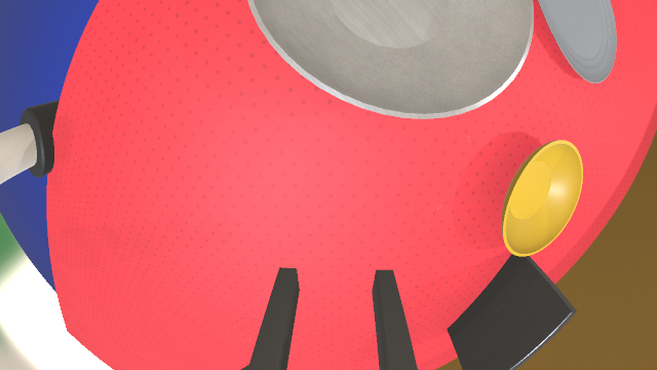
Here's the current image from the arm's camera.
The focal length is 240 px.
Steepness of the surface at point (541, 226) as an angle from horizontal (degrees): 43°
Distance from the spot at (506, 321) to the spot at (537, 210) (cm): 11.5 cm
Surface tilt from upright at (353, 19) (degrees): 90°
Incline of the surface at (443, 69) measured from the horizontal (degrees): 39°
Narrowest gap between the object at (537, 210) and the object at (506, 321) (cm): 1.2 cm
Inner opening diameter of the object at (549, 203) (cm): 10.5 cm
